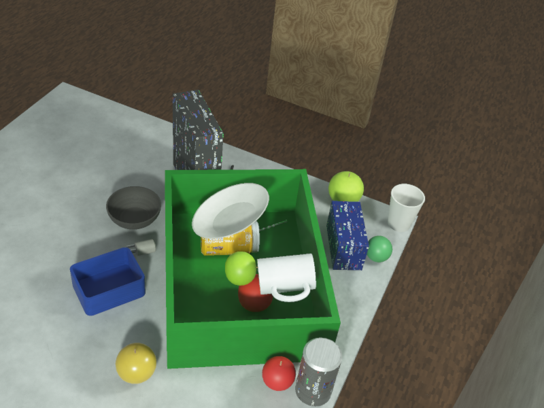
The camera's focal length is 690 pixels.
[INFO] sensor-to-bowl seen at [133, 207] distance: 1.50 meters.
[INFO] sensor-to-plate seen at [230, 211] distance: 1.40 meters.
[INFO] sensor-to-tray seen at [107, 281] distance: 1.35 meters.
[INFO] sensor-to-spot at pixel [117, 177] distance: 1.57 meters.
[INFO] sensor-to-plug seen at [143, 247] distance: 1.40 meters.
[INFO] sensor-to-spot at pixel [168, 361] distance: 1.21 meters.
